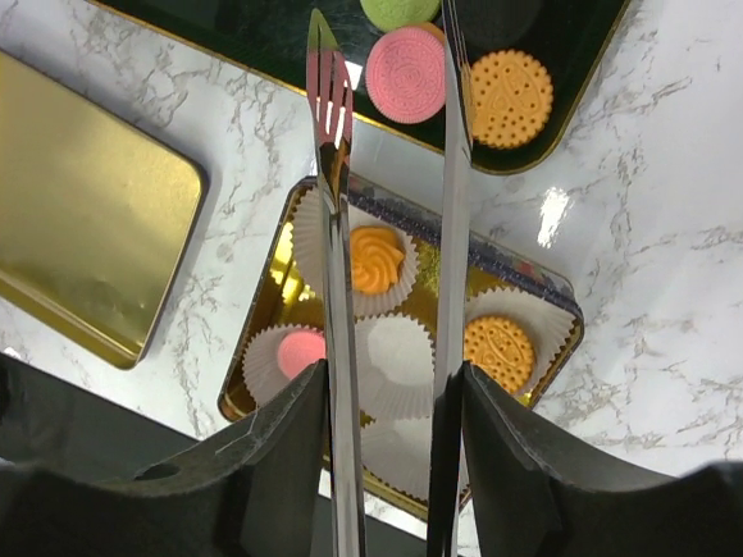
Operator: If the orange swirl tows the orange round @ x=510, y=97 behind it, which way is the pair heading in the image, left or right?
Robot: left
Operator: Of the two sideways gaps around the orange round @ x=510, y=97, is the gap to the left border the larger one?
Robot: yes
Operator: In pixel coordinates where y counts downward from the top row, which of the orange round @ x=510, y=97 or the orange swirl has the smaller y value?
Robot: the orange round
